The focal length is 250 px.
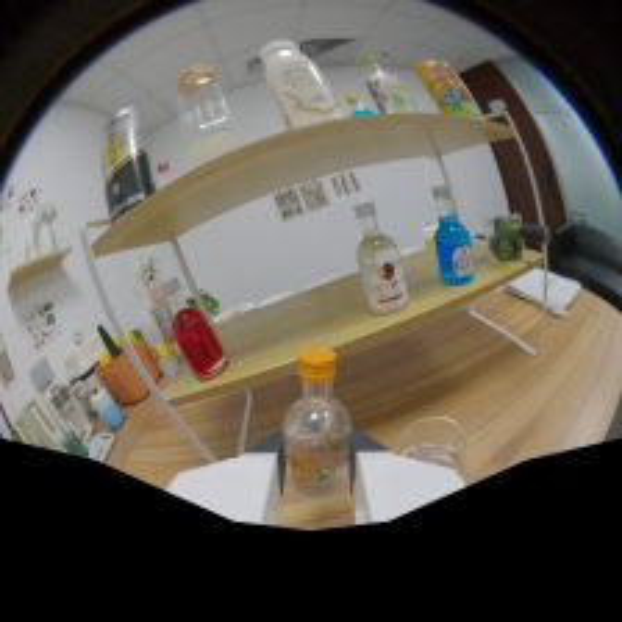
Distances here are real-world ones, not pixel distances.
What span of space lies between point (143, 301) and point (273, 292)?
1.109m

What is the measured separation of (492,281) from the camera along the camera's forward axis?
0.624 feet

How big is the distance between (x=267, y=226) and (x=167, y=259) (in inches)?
33.58

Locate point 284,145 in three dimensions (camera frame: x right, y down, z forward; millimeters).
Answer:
(-19, -120, 143)

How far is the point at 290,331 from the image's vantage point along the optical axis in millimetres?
254

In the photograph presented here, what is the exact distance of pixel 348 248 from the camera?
1998mm

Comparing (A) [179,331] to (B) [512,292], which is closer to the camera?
(A) [179,331]

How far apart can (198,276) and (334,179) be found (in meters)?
1.422

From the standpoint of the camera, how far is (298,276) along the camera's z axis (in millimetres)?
2037

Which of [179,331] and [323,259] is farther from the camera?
[323,259]

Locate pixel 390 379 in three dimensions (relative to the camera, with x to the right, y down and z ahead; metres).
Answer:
(0.125, 0.105, 0.360)

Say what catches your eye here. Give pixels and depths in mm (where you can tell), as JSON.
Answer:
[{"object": "orange pot", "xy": [123, 376], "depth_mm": 508}, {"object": "clear empty glass", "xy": [431, 445]}, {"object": "small clear bottle", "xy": [317, 434]}, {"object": "two-tier wooden shelf", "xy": [279, 323], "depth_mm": 288}, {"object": "red bottle", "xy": [198, 340], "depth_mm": 201}, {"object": "blue bottle", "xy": [454, 251], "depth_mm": 197}]

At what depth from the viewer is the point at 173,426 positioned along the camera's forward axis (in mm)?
410

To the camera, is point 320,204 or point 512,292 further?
point 320,204

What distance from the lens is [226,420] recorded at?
1.288ft

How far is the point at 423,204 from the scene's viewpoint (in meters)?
1.914

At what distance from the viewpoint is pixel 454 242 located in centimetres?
19.4

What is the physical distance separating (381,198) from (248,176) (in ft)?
6.588
